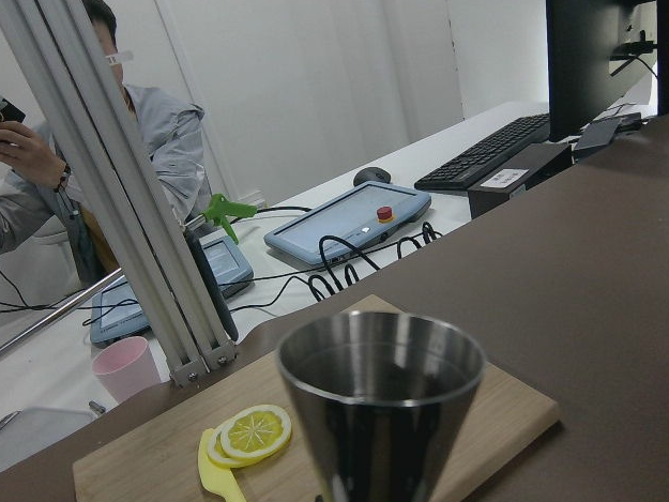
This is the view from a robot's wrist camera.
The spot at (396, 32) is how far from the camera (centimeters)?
230.8 centimeters
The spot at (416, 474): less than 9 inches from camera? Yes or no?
Yes
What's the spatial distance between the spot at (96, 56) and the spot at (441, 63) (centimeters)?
203.7 centimeters
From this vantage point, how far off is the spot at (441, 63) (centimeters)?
220.4 centimeters
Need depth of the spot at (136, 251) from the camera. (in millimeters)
455 millimeters
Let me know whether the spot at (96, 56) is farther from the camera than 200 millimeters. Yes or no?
Yes
